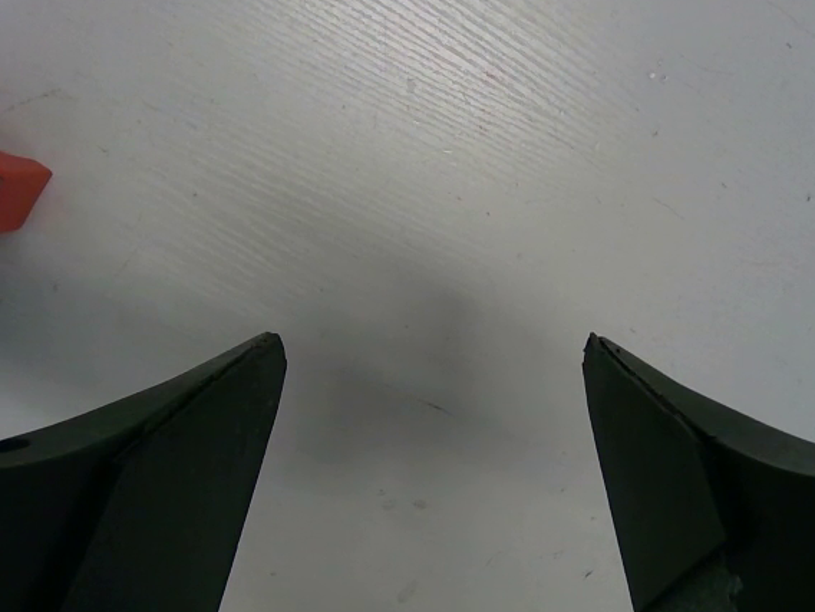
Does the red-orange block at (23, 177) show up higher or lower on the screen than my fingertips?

higher

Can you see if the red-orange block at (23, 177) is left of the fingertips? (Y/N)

Y

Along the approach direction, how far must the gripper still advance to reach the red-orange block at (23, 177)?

about 3.2in

